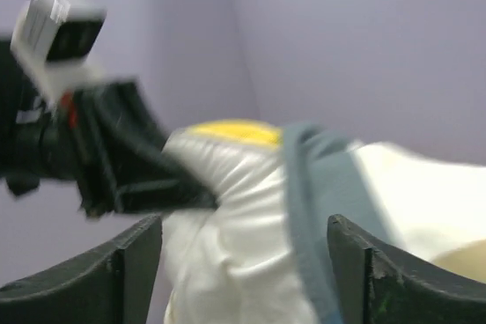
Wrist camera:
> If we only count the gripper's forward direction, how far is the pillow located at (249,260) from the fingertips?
The pillow located at (249,260) lies ahead of the gripper tips, along the gripper axis, by 0.019 m.
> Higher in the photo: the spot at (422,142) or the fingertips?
In the photo, the spot at (422,142) appears higher than the fingertips.
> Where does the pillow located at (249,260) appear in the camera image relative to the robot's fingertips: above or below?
In the camera image, the pillow located at (249,260) is below the robot's fingertips.
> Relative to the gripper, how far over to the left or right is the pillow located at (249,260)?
Measured sideways from the fingers, the position of the pillow located at (249,260) is 0.003 m to the right.
